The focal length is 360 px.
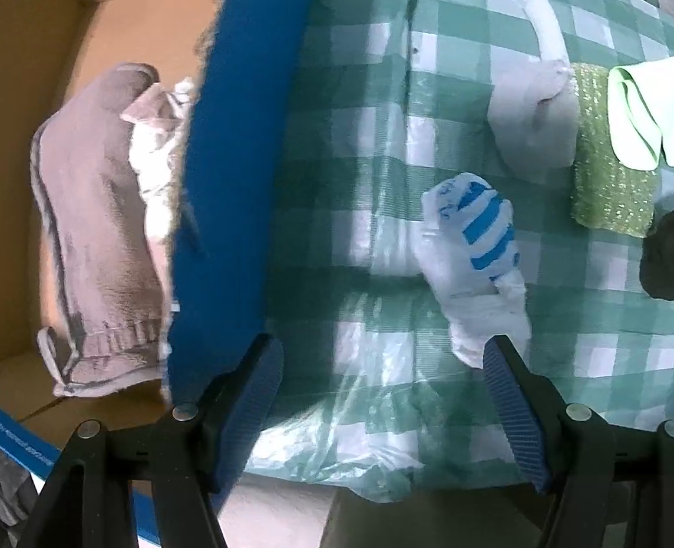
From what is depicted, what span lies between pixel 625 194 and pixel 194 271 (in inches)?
9.04

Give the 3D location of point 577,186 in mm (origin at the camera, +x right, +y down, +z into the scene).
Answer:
(136, -48, 167)

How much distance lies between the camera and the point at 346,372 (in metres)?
0.197

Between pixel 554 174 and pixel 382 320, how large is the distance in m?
0.132

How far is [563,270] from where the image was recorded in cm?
18.4

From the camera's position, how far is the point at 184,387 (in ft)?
0.308

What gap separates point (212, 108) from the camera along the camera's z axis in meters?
0.093

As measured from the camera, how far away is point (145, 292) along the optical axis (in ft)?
0.524

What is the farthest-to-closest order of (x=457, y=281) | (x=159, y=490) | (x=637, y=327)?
(x=637, y=327) > (x=457, y=281) > (x=159, y=490)

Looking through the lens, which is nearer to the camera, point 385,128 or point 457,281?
point 457,281

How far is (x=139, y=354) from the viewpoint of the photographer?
0.496ft

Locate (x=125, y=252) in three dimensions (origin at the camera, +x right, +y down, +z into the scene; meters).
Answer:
(-0.103, -0.008, 0.154)

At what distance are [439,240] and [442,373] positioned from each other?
0.085 metres

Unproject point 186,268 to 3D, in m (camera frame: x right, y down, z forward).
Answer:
(-0.041, -0.001, 0.093)

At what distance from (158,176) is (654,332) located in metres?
0.322

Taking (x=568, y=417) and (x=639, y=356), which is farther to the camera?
(x=639, y=356)

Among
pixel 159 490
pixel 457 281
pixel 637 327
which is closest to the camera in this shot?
pixel 159 490

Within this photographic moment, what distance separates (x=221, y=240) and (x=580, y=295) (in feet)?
0.655

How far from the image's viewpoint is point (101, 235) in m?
0.155

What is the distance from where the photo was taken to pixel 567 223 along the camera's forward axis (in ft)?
0.595

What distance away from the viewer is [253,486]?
22.09 inches

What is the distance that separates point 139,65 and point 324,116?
0.140 metres

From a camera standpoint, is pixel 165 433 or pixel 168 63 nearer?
pixel 165 433
